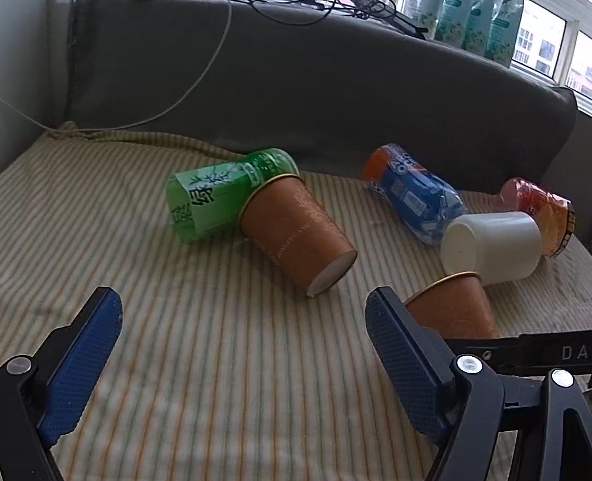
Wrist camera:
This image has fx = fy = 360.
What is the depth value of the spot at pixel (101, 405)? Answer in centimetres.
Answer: 17.9
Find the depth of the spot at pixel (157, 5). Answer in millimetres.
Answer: 373
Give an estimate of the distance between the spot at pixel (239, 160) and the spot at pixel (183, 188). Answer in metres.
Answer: 0.068
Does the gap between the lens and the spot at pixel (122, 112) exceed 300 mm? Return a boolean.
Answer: true
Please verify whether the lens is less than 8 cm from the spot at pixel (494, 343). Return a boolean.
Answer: false
